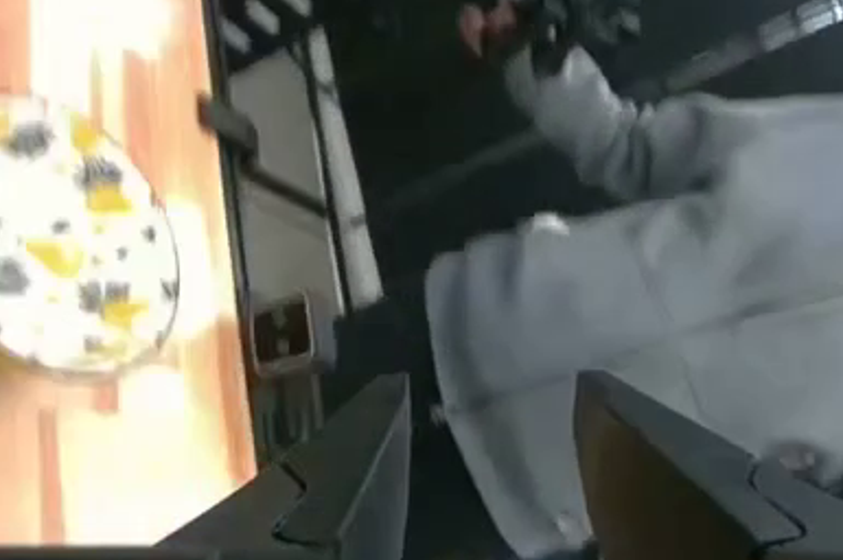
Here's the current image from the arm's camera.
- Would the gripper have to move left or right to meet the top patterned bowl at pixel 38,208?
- Left
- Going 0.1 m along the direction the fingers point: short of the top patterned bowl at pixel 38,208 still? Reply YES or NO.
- YES
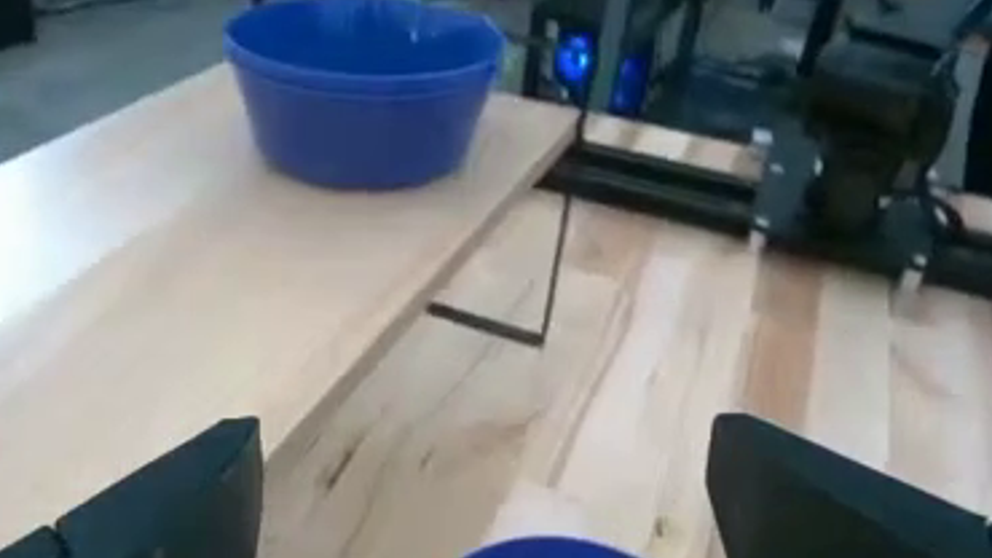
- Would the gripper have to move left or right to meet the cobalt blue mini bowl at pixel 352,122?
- Left
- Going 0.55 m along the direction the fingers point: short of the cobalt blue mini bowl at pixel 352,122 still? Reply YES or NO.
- NO
